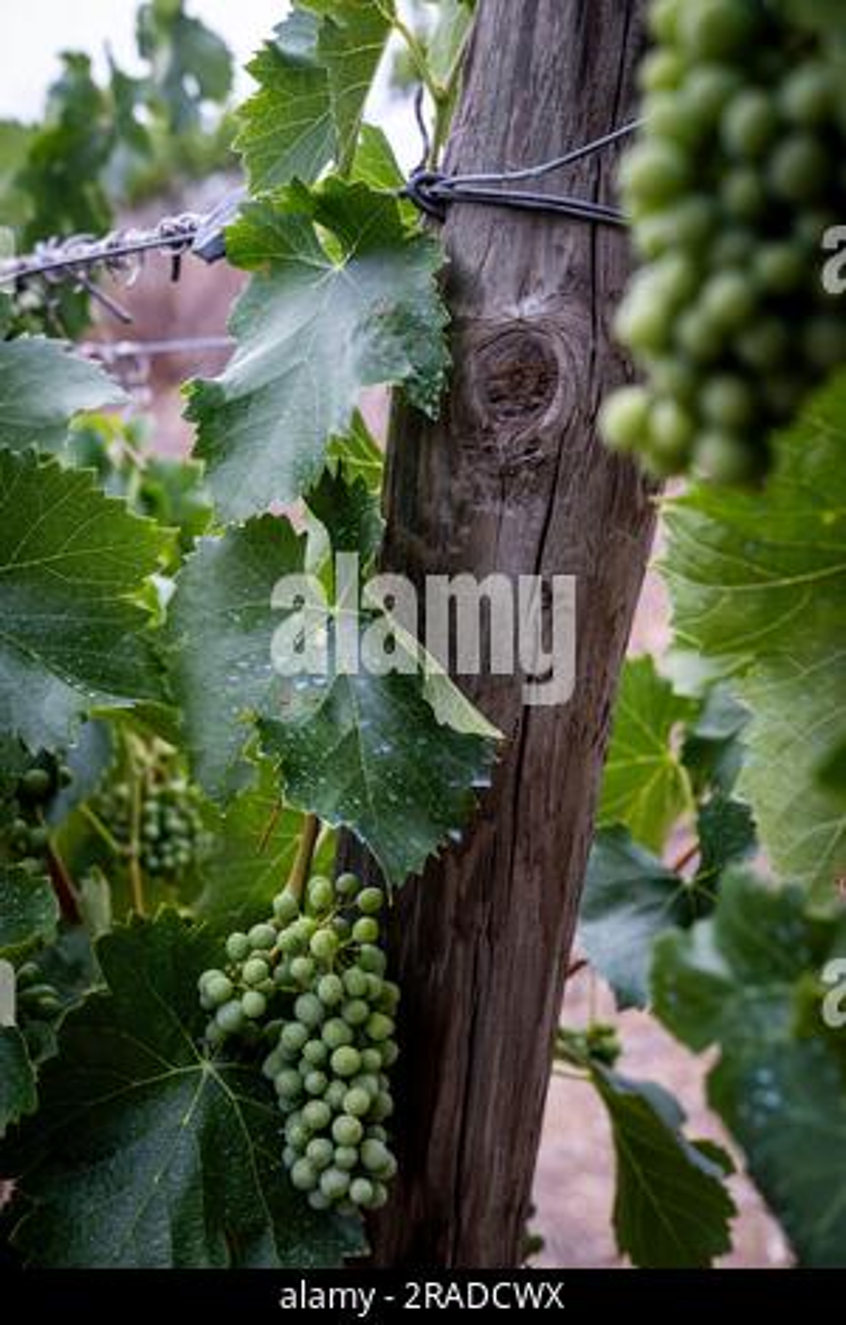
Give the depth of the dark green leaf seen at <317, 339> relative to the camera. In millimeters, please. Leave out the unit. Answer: 891
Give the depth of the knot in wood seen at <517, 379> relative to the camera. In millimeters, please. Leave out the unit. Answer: 894
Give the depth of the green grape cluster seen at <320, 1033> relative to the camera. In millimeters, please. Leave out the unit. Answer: 928
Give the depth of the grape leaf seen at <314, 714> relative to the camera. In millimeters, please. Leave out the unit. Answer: 905
